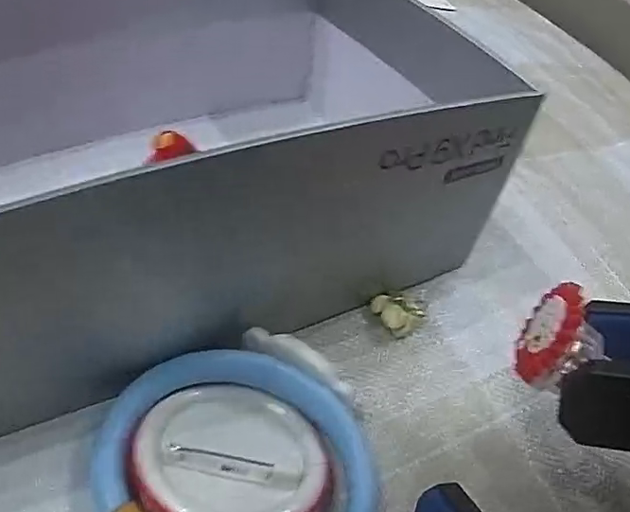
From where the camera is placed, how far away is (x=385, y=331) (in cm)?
15.7

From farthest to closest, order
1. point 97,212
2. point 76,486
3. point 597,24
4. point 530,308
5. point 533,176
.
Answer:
point 597,24 → point 533,176 → point 530,308 → point 76,486 → point 97,212

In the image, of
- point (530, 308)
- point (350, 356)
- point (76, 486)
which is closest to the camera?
point (76, 486)

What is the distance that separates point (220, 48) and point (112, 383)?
12.3 cm

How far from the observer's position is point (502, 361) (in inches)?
6.31

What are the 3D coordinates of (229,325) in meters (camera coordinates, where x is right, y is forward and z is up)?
(-0.019, 0.129, -0.015)

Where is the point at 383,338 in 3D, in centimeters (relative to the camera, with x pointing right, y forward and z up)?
(1.9, 15.6, -2.2)

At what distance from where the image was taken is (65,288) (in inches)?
3.62

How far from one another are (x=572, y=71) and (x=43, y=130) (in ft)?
1.029

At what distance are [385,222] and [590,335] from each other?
53 millimetres

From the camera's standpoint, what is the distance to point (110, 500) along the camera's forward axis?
10.1cm

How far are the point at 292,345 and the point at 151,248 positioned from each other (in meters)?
0.043

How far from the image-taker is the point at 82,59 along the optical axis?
6.41 inches

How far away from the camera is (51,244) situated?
0.084m

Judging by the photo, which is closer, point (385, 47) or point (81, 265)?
point (81, 265)

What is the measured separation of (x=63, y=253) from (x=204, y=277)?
32 mm

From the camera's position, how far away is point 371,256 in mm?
143

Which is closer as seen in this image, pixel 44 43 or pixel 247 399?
pixel 247 399

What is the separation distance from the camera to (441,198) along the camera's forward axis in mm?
143

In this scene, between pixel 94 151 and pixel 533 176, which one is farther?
pixel 533 176

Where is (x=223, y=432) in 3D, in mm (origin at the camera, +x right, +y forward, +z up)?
(-19, 118, -37)

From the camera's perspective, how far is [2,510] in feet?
0.330

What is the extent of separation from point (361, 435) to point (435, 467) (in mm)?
25
